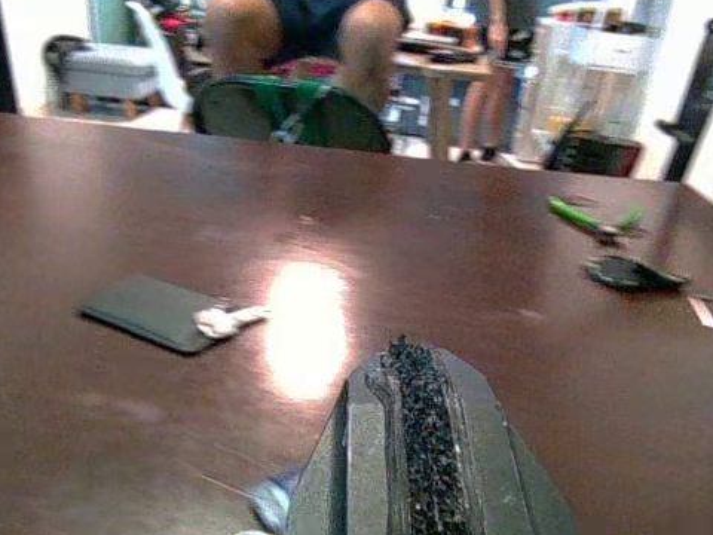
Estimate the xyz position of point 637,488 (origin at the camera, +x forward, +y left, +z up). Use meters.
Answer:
(0.304, -0.143, -0.113)

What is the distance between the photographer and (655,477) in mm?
312

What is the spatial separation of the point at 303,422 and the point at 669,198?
62.4 cm

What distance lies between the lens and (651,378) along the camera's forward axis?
1.305ft

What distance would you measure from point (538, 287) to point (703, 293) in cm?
14.3

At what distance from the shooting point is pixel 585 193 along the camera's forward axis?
75.3cm

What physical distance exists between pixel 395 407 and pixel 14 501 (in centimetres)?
25.5

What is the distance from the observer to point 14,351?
0.368m

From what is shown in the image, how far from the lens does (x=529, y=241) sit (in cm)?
59.9

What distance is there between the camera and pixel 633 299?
0.500 m

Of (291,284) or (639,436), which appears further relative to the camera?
(291,284)

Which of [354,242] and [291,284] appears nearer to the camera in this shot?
[291,284]

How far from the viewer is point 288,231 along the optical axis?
0.579m

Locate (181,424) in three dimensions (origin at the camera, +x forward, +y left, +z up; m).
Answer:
(0.321, 0.095, -0.085)

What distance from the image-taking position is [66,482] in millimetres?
278

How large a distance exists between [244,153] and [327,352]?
0.493 m

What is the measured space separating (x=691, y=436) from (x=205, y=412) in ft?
0.914

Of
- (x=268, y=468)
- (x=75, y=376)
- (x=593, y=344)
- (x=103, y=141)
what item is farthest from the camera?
(x=103, y=141)

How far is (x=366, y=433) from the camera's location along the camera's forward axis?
0.268 feet

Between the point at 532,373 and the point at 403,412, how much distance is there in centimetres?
32.7

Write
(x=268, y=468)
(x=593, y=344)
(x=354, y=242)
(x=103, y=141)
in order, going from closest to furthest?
1. (x=268, y=468)
2. (x=593, y=344)
3. (x=354, y=242)
4. (x=103, y=141)

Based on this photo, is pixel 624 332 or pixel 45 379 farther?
pixel 624 332

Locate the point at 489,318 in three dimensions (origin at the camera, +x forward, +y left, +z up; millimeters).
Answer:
(454, -100, -39)
